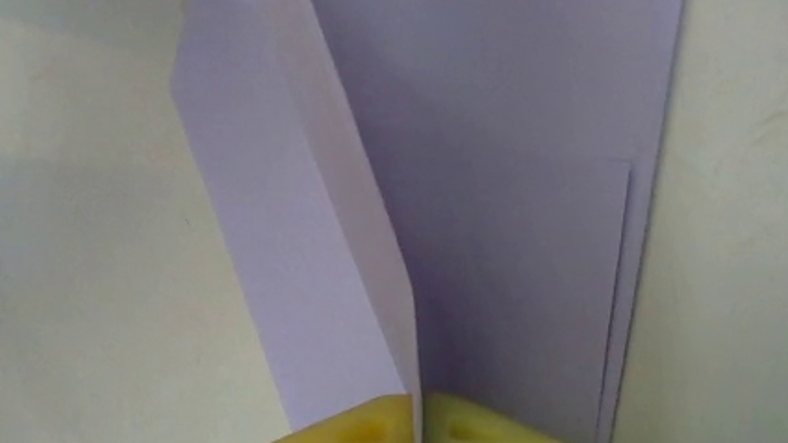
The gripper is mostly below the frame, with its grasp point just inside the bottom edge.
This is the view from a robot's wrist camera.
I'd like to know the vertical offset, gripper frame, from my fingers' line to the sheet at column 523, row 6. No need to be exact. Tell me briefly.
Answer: 0.05 m up in the wrist view.
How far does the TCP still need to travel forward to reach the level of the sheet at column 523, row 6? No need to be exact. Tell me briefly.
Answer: About 0.03 m along the axis.
